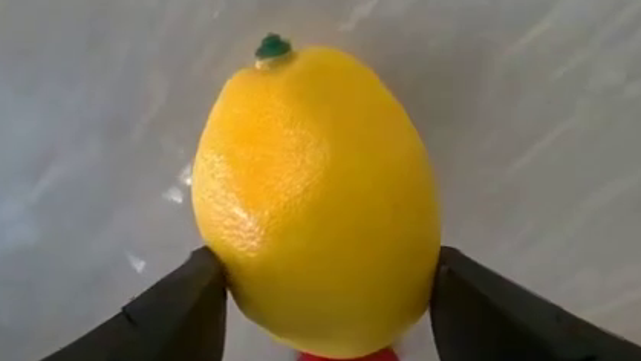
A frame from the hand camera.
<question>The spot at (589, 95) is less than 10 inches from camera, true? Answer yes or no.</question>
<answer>Yes</answer>
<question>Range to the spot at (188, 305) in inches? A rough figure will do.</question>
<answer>3 inches</answer>
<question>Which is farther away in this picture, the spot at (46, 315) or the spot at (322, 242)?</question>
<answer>The spot at (46, 315)</answer>
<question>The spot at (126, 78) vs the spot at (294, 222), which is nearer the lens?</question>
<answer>The spot at (294, 222)</answer>
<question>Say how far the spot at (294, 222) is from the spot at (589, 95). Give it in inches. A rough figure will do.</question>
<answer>4 inches</answer>
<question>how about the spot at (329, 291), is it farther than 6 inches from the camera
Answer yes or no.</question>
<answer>No</answer>
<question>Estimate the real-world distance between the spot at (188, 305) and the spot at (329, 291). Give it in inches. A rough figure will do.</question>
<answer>1 inch</answer>
